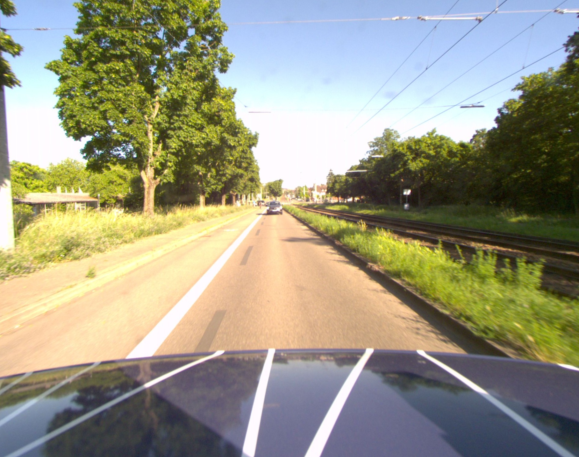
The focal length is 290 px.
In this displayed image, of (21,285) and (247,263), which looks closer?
(21,285)

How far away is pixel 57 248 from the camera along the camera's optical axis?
6901 millimetres

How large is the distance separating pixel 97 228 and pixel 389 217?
70.5 feet

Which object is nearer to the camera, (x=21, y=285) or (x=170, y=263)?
(x=21, y=285)

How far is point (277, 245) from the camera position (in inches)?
423

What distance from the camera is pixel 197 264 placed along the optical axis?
26.0 feet

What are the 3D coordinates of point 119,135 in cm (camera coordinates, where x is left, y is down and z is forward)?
(761, -413, 1215)

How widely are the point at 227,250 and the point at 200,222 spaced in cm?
1185

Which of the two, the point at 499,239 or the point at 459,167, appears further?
the point at 459,167

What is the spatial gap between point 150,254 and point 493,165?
109 ft

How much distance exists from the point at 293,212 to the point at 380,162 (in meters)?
23.8

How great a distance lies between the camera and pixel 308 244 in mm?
10860

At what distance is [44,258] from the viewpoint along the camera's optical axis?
6.35m

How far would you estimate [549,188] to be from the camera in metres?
26.2

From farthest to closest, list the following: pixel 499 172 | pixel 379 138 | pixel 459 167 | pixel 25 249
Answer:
1. pixel 379 138
2. pixel 459 167
3. pixel 499 172
4. pixel 25 249

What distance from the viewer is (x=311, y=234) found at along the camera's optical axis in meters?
14.2

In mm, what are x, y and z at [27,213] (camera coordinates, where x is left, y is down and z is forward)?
(10919, -614, 11367)

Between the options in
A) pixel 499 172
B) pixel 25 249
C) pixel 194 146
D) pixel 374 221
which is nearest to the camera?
pixel 25 249

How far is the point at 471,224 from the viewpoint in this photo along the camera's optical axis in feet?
51.3

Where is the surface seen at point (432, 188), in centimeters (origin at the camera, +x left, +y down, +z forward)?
(-2111, -606, 4421)

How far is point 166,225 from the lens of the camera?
14.0 metres

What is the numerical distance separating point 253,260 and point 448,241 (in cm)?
772

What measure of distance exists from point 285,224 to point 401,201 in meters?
40.9
